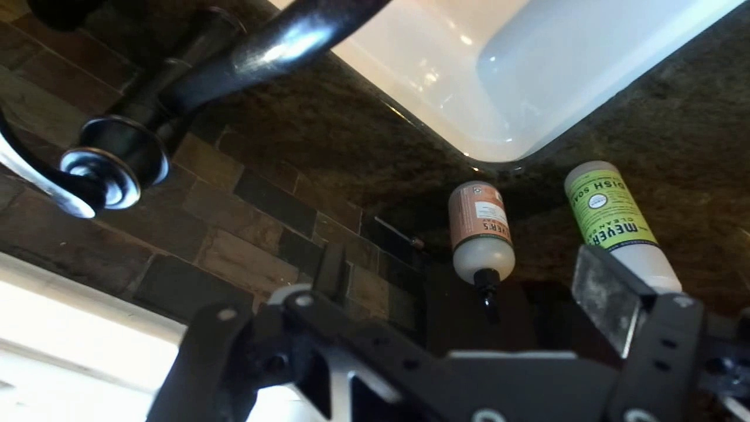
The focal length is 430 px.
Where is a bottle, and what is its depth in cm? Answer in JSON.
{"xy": [480, 233], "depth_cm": 46.4}
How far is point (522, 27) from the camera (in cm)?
57.7
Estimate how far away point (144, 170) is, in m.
0.27
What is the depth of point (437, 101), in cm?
53.1
